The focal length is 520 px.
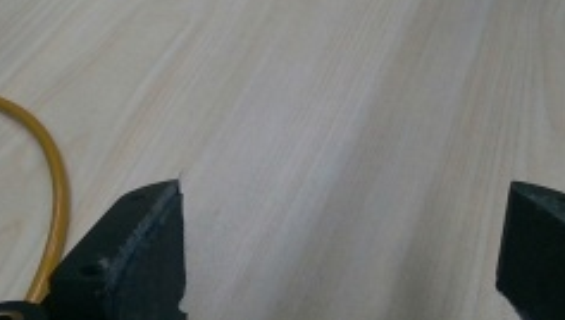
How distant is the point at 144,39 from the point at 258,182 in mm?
96

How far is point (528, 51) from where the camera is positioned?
0.663ft

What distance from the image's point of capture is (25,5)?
260 millimetres

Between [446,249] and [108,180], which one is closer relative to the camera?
[446,249]

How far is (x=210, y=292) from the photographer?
6.34 inches

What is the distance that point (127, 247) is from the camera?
0.077 metres

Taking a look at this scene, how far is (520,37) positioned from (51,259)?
0.194 m

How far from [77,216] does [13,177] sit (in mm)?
35

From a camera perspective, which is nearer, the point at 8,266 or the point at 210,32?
the point at 8,266

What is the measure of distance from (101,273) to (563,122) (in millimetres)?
168

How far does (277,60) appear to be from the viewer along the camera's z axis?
216 millimetres

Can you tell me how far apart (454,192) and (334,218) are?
0.133 feet

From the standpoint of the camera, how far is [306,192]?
6.99 inches

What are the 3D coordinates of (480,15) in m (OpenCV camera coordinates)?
(0.083, -0.060, 0.217)

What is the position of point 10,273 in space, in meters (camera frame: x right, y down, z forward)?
(-0.091, 0.038, 0.174)

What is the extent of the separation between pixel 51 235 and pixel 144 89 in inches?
2.78

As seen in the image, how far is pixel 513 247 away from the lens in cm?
9.8

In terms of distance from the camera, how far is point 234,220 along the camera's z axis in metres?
0.175

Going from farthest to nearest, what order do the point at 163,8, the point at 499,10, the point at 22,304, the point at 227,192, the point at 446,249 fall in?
the point at 163,8, the point at 499,10, the point at 227,192, the point at 446,249, the point at 22,304

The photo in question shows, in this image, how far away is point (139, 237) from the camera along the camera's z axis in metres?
0.081

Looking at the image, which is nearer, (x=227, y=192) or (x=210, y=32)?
(x=227, y=192)

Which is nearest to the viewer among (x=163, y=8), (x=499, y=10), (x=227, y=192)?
(x=227, y=192)

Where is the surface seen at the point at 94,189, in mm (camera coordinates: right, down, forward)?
(-68, 11, 190)
